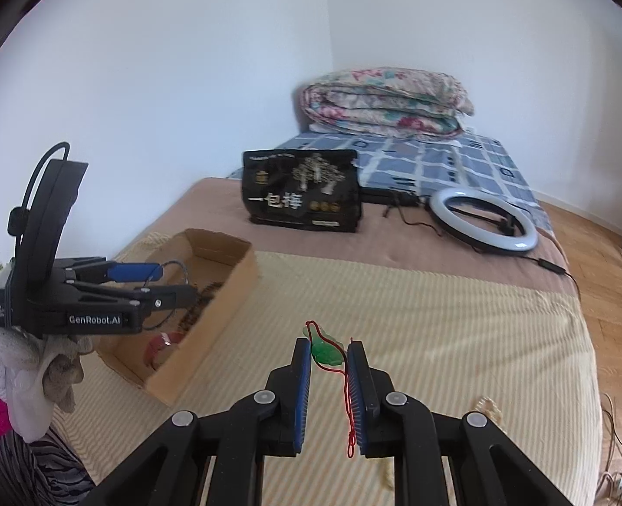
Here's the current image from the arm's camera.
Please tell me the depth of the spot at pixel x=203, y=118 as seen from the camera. 71.1 centimetres
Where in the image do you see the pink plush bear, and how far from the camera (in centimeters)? no pink plush bear in view
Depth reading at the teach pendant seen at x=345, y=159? not in view
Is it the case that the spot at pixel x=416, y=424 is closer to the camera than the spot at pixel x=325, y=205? yes
